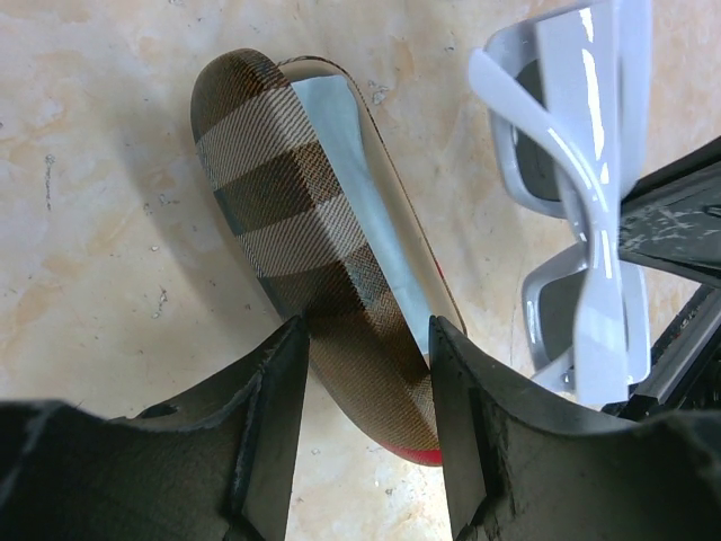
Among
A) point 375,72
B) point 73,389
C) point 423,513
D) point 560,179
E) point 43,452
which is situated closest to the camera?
point 43,452

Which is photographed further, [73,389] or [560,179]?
[73,389]

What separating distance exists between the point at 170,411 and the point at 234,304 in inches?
4.55

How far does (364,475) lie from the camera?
0.220 m

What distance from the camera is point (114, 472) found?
0.044m

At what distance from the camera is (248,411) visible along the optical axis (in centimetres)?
7.9

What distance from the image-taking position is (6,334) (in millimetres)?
146

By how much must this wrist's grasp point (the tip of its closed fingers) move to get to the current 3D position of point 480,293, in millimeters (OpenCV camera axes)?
(66, -6, 108)

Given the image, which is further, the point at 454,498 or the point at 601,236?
the point at 601,236

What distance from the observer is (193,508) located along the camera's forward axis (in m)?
0.060

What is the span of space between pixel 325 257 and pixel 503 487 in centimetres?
7.8

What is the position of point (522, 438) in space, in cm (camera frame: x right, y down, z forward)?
(2.1, 2.3, 5.9)

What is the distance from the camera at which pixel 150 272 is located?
0.168 m

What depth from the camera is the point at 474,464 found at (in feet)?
0.280

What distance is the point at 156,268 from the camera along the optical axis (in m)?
0.169

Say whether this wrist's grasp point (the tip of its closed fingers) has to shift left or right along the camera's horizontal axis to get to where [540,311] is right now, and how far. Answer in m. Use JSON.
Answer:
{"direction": "right", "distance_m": 0.067}

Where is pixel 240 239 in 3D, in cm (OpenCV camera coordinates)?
(-4.2, -1.1, 14.7)

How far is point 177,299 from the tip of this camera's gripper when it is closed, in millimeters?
80

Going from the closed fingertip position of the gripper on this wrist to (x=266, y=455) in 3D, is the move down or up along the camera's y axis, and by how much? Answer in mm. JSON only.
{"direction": "down", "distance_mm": 19}

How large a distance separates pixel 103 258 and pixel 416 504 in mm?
196

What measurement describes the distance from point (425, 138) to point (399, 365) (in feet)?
0.463

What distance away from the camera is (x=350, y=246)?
12.6 cm

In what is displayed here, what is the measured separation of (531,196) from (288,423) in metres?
0.105

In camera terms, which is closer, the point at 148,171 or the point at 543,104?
the point at 543,104

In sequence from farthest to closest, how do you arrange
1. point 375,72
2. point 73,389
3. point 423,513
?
point 423,513
point 375,72
point 73,389

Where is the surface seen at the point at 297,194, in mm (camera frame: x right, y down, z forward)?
(-19, -21, 122)

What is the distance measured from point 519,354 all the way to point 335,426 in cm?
13.1
